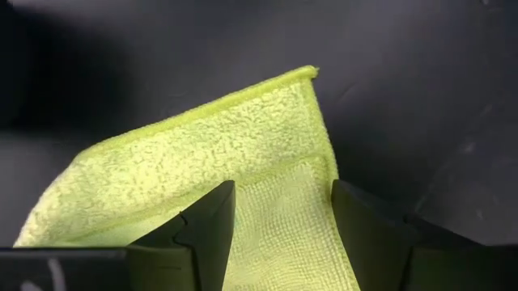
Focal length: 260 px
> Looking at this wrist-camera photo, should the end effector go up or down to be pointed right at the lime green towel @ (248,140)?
up
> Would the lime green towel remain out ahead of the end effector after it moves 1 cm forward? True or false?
true
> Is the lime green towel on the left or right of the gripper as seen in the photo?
left
